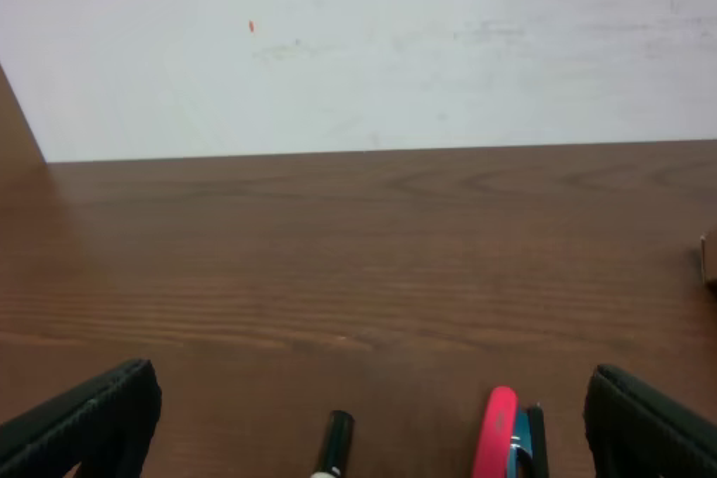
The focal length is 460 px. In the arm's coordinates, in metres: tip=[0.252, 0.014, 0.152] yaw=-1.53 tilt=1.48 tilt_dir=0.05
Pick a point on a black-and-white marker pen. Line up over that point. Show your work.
Black-and-white marker pen: pixel (340, 430)
Spot straight below the gripper: below the picture
Gap right in the picture ≈ -0.026 m
Gap up in the picture ≈ 0.094 m
Picture right, in the arm's axes = (cos(yaw), sin(yaw)) = (cos(-1.53), sin(-1.53)) = (0.041, -0.999)
Picture up, in the arm's axes = (-sin(yaw), cos(yaw)) = (0.999, 0.041)
Move = gap right × picture right + gap up × picture up = -0.026 × (0.041, -0.999) + 0.094 × (0.999, 0.041) = (0.093, 0.030) m
New position = tip + move = (0.252, 0.014) + (0.093, 0.030) = (0.345, 0.044) m
Length of the move = √(0.093² + 0.030²) = 0.098 m
Lined up to begin with (within 0.02 m)? 0.098 ≥ 0.02, so no
